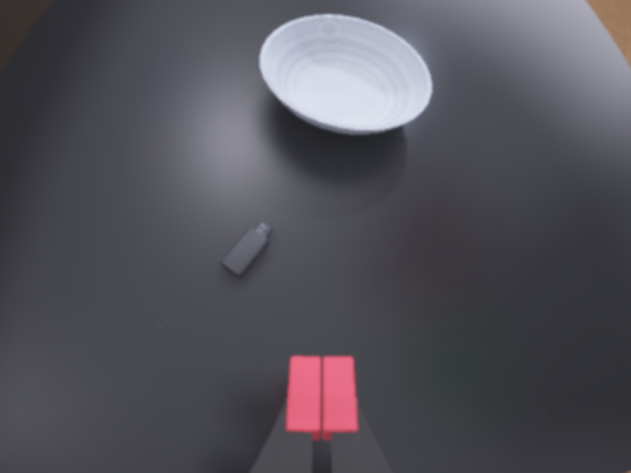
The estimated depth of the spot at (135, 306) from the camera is 19 centimetres.
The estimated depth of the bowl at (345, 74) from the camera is 28 centimetres.
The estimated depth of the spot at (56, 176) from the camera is 22 centimetres.
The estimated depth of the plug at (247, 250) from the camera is 21 centimetres.
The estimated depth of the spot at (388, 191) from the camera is 24 centimetres.
